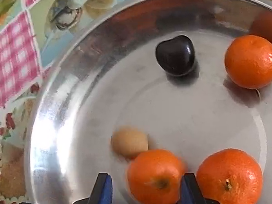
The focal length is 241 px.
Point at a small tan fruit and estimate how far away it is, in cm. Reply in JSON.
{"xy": [130, 142], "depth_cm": 16.9}
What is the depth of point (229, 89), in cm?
16.5
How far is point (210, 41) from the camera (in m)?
0.176
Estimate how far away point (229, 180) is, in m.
0.117
